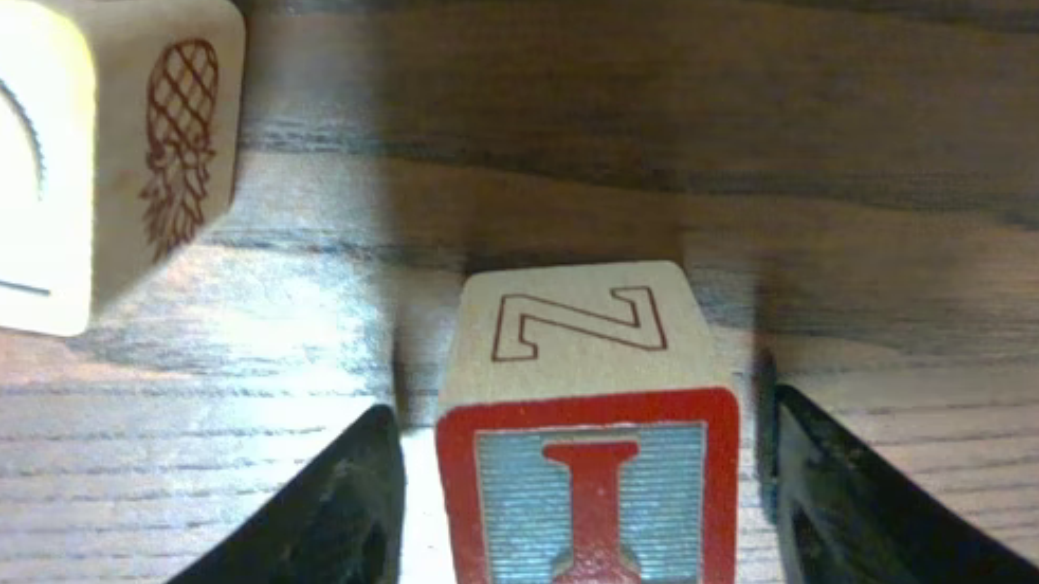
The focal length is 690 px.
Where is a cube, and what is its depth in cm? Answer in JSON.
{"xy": [589, 405], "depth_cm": 6.5}
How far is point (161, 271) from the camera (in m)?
0.09
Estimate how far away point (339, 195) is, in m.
0.09
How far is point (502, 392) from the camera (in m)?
0.07
